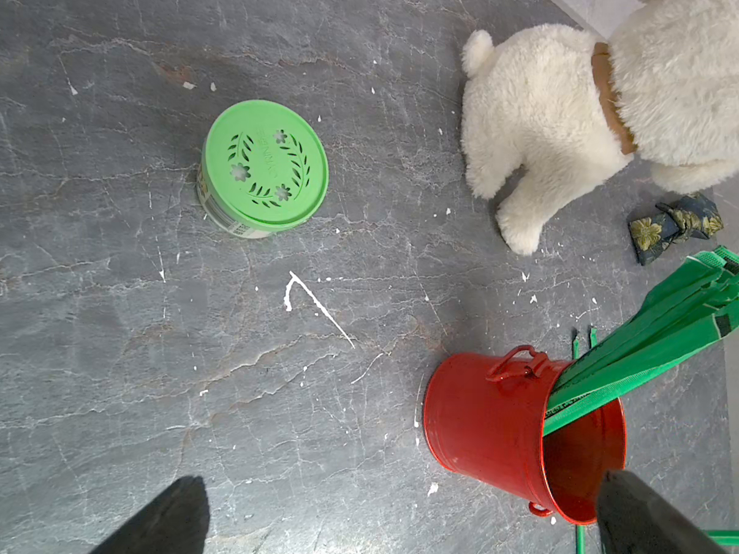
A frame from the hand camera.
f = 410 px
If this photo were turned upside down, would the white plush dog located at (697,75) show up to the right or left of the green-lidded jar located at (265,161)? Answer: Left
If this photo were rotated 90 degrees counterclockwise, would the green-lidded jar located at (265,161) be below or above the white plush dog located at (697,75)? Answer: Below
